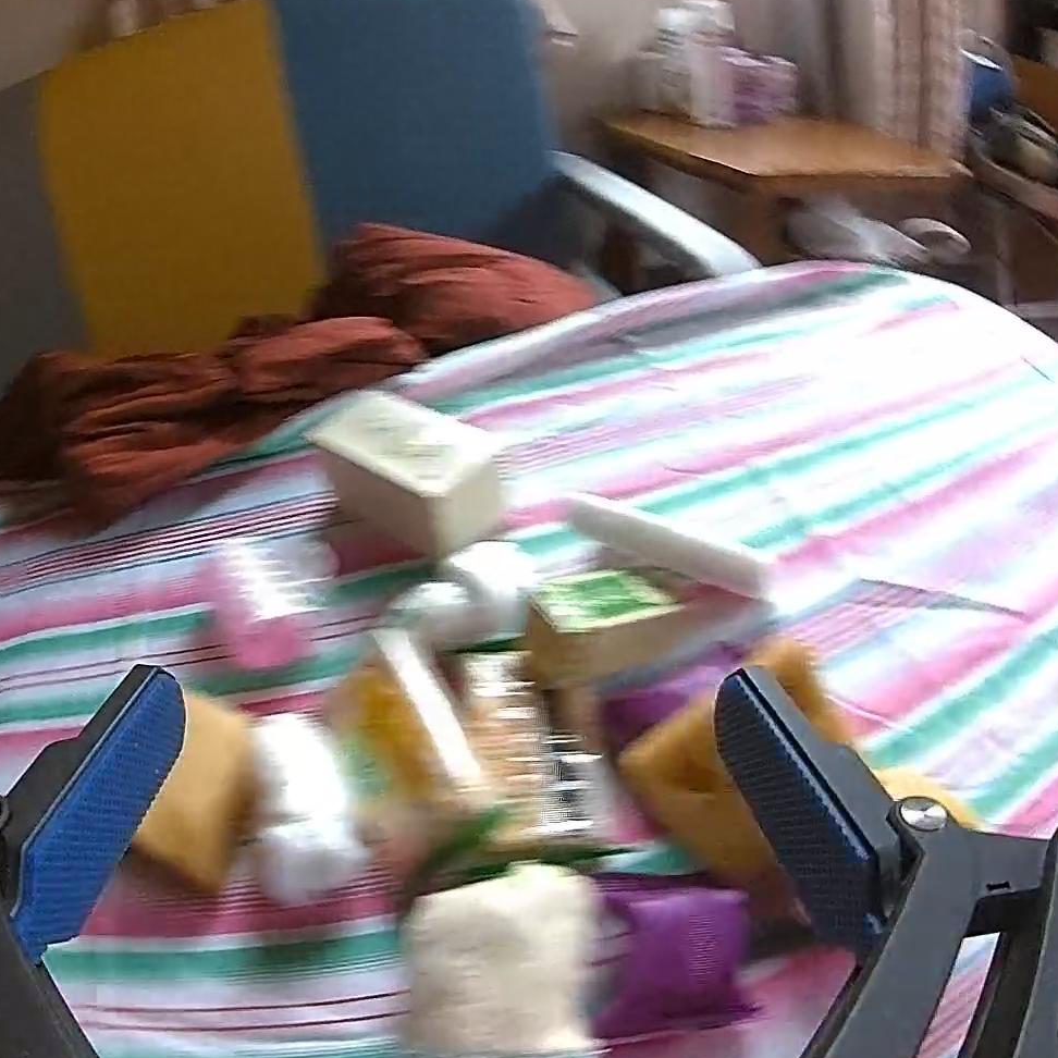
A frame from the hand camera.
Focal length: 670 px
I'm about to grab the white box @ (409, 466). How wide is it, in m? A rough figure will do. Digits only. 0.07
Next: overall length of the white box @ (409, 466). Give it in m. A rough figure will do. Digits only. 0.11
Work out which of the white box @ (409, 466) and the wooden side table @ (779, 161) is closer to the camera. white box
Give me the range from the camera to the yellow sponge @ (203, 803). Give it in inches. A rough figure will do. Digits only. 8
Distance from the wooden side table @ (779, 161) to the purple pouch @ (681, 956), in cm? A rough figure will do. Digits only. 99
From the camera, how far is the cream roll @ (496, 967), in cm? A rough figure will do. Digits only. 15
